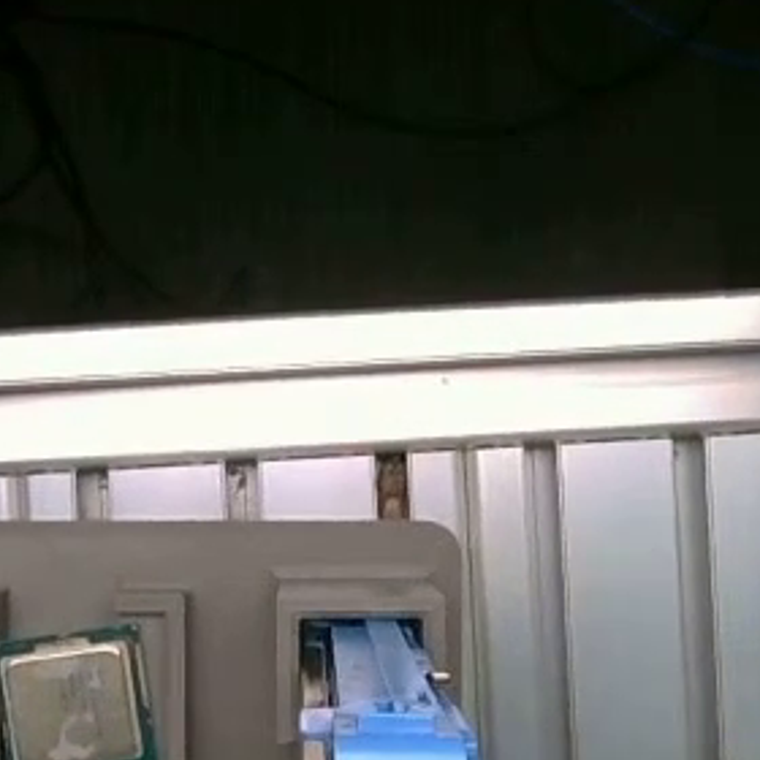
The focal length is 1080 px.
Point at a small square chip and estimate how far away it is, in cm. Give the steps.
Position in the image: (74, 704)
Edge pixels: (2, 717), (145, 697)
Apparent size = √((145 − 2)² + (717 − 697)²) = 144 px
True size ≈ 3.6 cm
Depth = focal length × true size ÷ apparent size = 1080 × 3.6 ÷ 144 = 27.0 cm
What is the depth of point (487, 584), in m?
0.285
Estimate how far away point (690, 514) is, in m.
0.287
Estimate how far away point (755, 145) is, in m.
1.093
